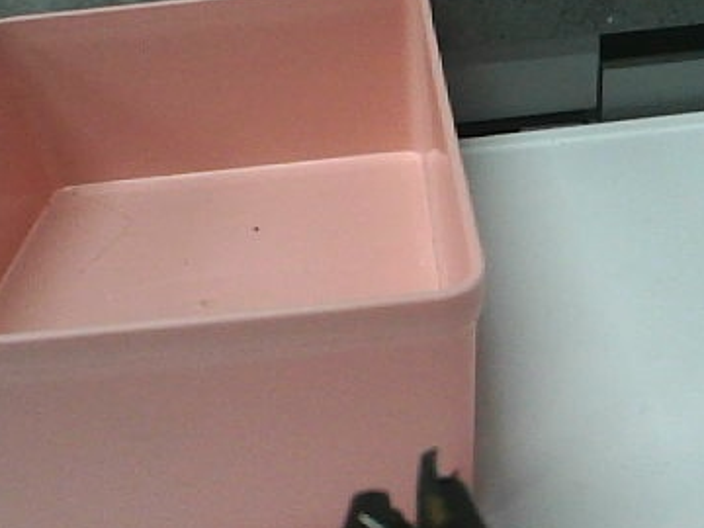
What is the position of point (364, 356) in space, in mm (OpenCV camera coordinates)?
(4, 26, 272)

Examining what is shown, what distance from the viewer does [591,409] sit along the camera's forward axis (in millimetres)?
364

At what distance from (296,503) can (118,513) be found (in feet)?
0.18

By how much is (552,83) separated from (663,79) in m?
0.07

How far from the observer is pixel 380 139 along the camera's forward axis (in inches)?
22.39

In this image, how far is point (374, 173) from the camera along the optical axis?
1.821 ft

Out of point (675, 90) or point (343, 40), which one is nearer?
point (343, 40)

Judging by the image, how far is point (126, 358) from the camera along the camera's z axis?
27.2 centimetres

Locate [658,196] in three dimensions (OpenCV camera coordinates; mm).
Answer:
(159, -35, 497)

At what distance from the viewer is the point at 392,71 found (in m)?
0.55

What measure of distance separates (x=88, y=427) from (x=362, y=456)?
82mm

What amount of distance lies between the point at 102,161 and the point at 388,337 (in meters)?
0.35

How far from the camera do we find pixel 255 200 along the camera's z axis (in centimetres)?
54.2

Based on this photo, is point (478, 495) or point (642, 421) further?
point (642, 421)

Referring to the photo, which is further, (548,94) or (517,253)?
(548,94)

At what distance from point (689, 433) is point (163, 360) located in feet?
0.64

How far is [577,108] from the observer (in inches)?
23.17

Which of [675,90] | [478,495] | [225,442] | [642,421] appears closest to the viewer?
[225,442]

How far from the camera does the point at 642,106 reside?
0.59 meters

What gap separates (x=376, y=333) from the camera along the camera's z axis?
266 mm

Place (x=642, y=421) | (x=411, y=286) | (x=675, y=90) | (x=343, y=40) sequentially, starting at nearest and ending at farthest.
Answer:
(x=642, y=421) → (x=411, y=286) → (x=343, y=40) → (x=675, y=90)

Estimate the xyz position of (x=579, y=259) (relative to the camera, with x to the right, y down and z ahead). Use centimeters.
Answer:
(10.9, -0.2, 45.6)

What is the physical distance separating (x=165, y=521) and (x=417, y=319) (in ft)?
0.37
